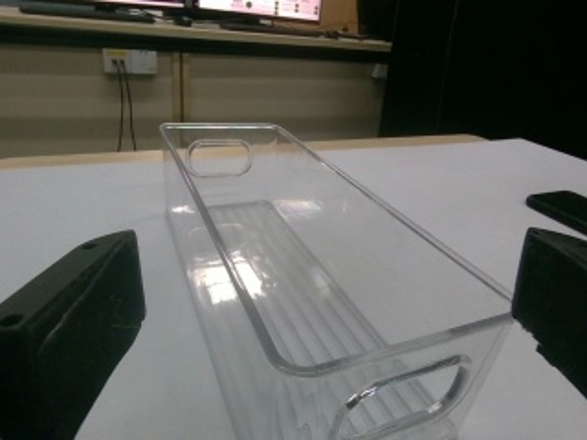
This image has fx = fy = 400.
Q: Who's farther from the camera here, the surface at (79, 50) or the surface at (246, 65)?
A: the surface at (246, 65)
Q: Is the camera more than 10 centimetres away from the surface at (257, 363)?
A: yep
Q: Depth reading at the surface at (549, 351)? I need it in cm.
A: ~8.3 centimetres
